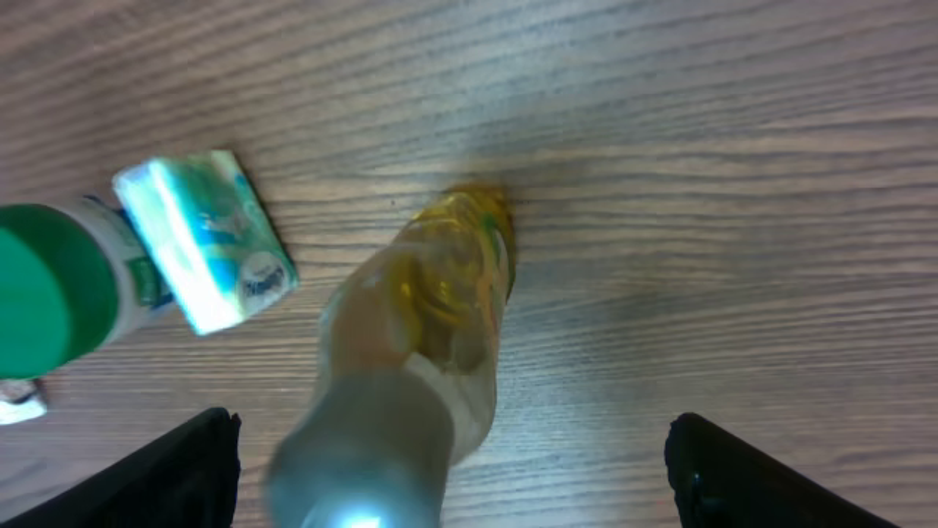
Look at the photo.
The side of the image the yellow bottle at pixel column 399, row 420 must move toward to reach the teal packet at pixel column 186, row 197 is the left.
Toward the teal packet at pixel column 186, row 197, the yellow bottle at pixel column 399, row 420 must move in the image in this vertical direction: up.
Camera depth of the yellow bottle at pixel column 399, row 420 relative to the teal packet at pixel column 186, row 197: closer.
